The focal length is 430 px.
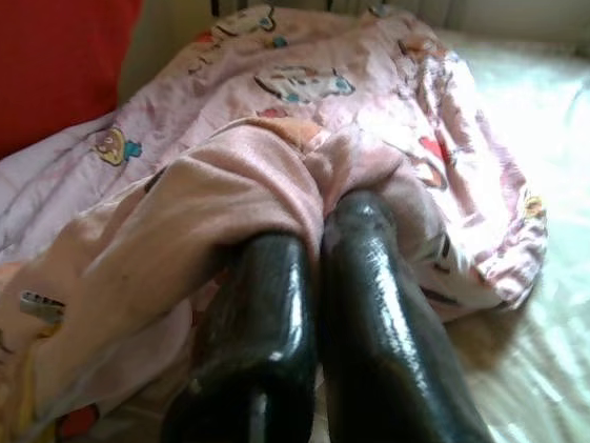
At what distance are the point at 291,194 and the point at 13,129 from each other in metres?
0.599

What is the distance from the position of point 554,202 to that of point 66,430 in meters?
0.710

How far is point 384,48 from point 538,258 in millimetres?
681

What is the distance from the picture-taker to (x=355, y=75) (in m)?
0.935

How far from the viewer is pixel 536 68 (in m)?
1.127

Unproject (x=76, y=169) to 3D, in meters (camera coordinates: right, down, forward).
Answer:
(-0.296, -0.069, 0.560)

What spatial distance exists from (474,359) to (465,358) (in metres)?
0.010

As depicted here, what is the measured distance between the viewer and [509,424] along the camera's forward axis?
0.390m

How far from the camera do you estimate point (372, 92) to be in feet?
2.910

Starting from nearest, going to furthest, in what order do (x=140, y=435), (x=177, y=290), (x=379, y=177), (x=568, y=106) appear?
(x=177, y=290), (x=379, y=177), (x=140, y=435), (x=568, y=106)

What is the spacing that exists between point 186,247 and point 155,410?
1.111 feet

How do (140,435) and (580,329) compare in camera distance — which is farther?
(580,329)

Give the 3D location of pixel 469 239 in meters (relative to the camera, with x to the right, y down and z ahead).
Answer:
(0.221, 0.023, 0.539)

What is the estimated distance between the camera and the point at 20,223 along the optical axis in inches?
18.33

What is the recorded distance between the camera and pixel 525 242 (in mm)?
526

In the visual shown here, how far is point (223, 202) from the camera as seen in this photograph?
79 mm

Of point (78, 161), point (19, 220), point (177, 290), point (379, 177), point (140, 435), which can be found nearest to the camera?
point (177, 290)

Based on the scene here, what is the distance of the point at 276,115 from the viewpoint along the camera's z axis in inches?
30.63

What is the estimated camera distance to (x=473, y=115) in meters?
0.804

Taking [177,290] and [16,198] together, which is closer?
[177,290]

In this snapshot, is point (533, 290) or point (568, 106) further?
point (568, 106)

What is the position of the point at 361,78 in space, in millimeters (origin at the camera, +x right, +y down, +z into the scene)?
(143, -313, 924)

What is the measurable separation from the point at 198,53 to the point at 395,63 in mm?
457
